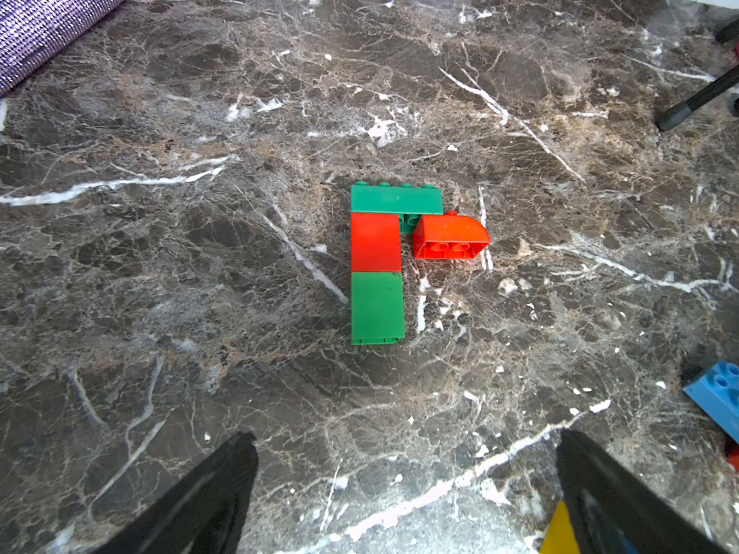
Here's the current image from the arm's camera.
> If you number the objects in this photo along a horizontal line so that the blue brick located at (734,400) gets a smaller number than the green brick located at (377,289), do you start counting from the left or right?
right
> If the green brick located at (377,289) is going to bump into the blue brick located at (734,400) by moving sideways, it has to move which way in the picture, right or left?
right
> In image coordinates where y increases downward, which object has the smaller y value: the green brick located at (377,289) or the blue brick located at (734,400)?
the green brick
